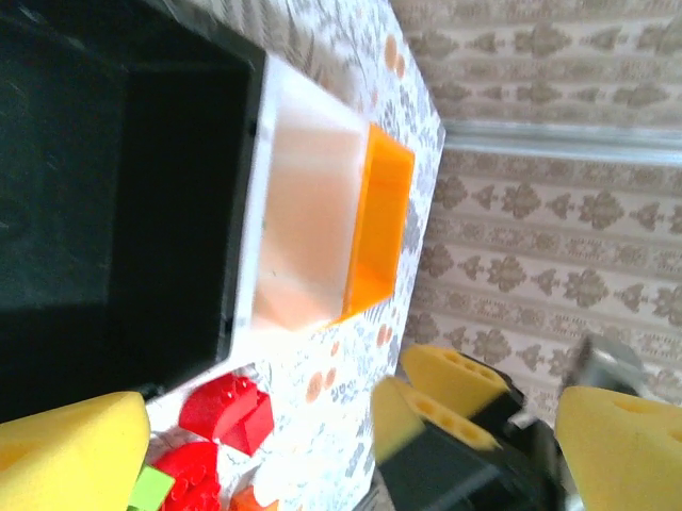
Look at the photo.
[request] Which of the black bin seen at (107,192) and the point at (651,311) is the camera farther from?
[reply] the point at (651,311)
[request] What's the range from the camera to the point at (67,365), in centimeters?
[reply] 19.4 cm
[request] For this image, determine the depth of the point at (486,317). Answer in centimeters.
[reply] 78.8 cm
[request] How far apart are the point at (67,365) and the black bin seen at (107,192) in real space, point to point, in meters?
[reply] 0.085 m
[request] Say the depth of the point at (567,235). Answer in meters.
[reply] 0.748 m
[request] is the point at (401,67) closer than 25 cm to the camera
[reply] nope
